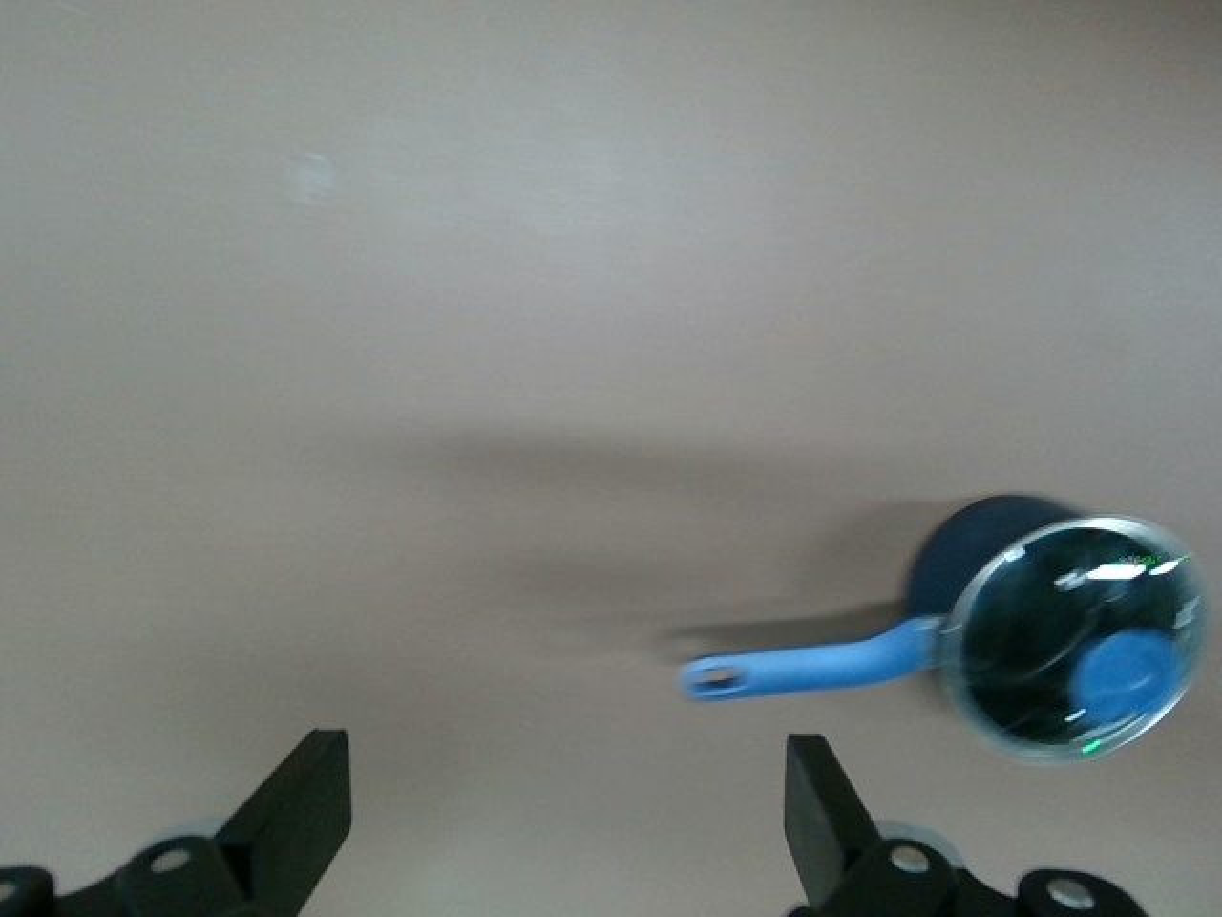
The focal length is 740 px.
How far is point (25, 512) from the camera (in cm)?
50.3
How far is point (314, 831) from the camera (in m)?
0.136
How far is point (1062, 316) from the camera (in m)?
0.516
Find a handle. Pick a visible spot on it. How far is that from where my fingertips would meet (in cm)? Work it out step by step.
Where the fingertips would meet: at (570, 746), depth: about 16.4 cm
Handle: at (902, 650), depth: about 47.3 cm
Ahead = object depth - fingertip depth = 47.3 - 16.4 = 30.9 cm
Right of the fingertips: about 19.3 cm
Down from the fingertips: about 5.6 cm
Straight-line distance = sqrt(ahead^2 + right^2 + down^2) = sqrt(30.9^2 + 19.3^2 + 5.6^2) = 36.9 cm
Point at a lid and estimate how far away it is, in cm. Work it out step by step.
Pixel: (1072, 639)
Opposite edges: (982, 727), (1178, 543)
Size in pixels = sqrt((1178 - 982)^2 + (727 - 543)^2) = 269 px
True size: about 16.9 cm
Distance from the camera = focal length * true size / size in pixels = 740 * 16.9 / 269 = 46.5 cm
